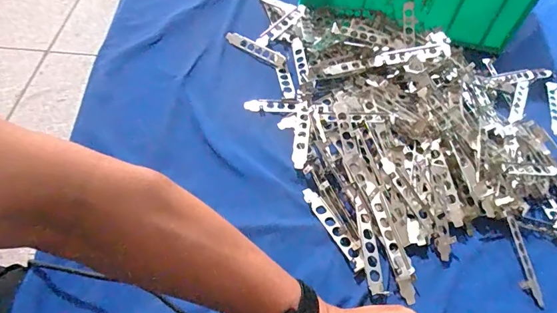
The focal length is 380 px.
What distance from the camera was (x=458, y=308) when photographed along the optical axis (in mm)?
400

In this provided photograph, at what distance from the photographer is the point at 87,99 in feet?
1.819

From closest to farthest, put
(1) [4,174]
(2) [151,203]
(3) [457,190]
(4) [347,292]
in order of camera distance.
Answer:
(1) [4,174] → (2) [151,203] → (4) [347,292] → (3) [457,190]

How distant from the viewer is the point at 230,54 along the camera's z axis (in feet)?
2.119

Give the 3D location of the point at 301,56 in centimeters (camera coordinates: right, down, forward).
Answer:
(3.9, -16.3, 62.7)

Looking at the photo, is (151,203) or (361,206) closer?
(151,203)

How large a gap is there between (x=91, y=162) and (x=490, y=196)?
444 mm

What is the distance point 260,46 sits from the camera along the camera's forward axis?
2.119 ft

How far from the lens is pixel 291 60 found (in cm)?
62.7

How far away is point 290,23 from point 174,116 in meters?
0.276

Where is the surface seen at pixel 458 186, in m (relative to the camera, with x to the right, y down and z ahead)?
(0.235, 0.039, 0.484)

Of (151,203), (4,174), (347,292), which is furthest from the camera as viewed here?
(347,292)

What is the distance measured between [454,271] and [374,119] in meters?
0.216

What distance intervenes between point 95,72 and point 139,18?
13.3 centimetres

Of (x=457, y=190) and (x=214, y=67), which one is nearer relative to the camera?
(x=457, y=190)

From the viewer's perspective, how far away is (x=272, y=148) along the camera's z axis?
0.514m

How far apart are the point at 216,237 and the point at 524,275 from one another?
0.372m

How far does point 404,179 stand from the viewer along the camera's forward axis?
467 millimetres

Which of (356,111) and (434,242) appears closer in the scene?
(434,242)

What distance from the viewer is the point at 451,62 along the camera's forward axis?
1.861 ft

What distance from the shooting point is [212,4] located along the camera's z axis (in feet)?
2.361

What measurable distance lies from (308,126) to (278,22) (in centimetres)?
23.8

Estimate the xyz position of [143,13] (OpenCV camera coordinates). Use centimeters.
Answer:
(-22.3, -23.8, 66.3)
